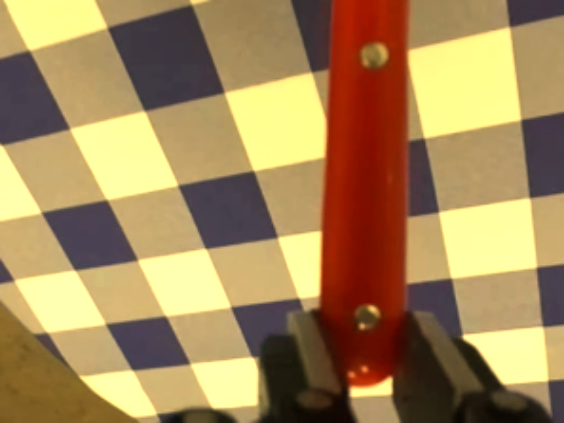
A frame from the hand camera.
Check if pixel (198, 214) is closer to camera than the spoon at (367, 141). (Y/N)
N

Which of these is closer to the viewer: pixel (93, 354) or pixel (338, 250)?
pixel (338, 250)

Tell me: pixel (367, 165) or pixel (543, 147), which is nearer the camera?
pixel (367, 165)

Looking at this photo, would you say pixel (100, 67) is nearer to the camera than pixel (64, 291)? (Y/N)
Y

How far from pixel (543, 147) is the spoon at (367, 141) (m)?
0.234

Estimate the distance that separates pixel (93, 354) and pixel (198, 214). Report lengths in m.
0.144

